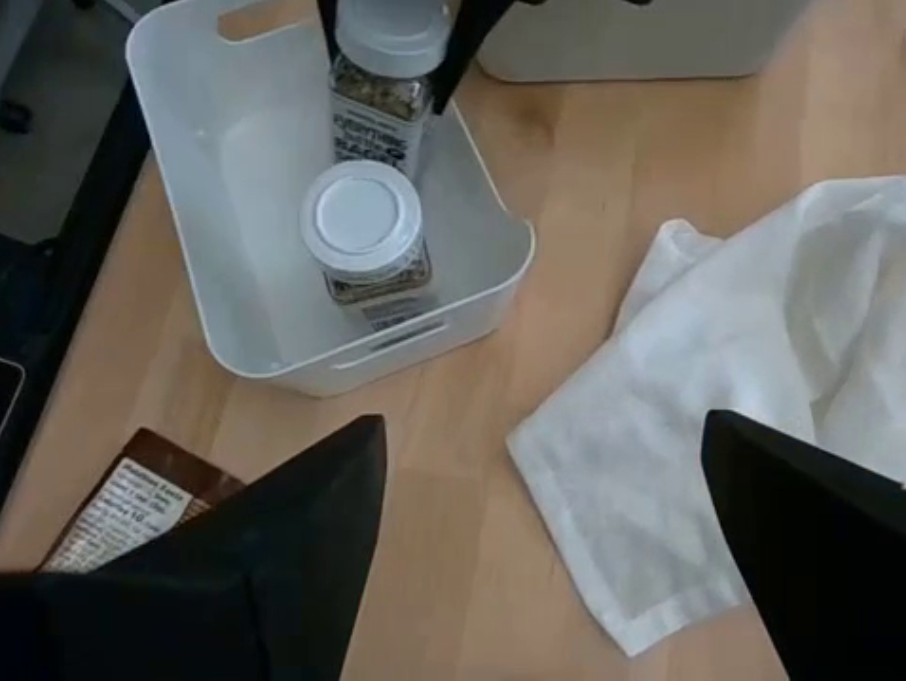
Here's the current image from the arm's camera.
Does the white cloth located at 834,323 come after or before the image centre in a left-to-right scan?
after
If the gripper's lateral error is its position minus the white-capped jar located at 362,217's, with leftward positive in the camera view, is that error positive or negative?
negative
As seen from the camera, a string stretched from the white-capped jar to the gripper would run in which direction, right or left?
right
